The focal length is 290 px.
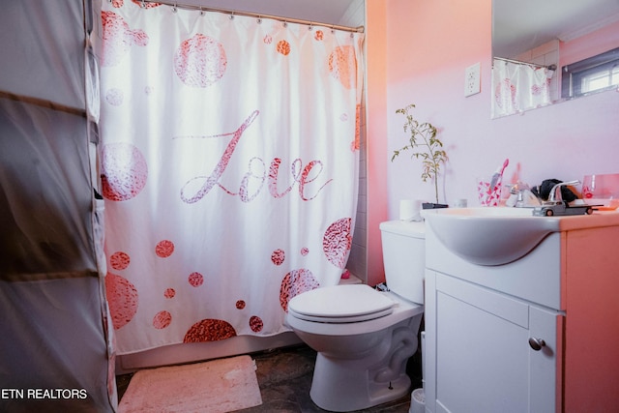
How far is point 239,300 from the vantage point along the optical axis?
62.6 inches

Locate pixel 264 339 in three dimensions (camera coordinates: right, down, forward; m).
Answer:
(-0.26, 0.77, 1.69)

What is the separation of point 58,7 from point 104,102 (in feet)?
2.15

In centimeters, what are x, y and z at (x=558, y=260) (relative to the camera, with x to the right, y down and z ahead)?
(53, 11, 61)

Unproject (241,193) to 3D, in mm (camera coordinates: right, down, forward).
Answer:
(-364, -67, 1554)

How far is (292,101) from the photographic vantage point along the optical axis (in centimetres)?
162

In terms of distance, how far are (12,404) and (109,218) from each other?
885 millimetres

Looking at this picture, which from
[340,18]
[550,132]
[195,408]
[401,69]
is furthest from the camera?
[340,18]

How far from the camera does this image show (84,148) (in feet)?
2.72

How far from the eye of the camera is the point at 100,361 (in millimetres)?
837

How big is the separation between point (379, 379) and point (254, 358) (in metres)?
0.71

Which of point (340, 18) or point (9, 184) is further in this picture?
point (340, 18)

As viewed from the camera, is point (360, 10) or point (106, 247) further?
point (360, 10)

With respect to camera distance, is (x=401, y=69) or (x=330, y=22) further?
(x=330, y=22)

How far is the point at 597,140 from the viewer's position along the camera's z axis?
33.3 inches

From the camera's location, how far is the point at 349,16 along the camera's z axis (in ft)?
6.49

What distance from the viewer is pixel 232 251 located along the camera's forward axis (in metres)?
1.56

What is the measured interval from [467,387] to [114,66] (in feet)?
6.20

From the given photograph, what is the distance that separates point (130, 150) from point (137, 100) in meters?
0.25

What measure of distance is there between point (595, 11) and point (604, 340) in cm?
93

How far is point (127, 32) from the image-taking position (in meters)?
1.38

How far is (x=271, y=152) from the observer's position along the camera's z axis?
1.58 meters

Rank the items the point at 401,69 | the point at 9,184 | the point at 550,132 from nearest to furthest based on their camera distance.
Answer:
the point at 9,184 < the point at 550,132 < the point at 401,69
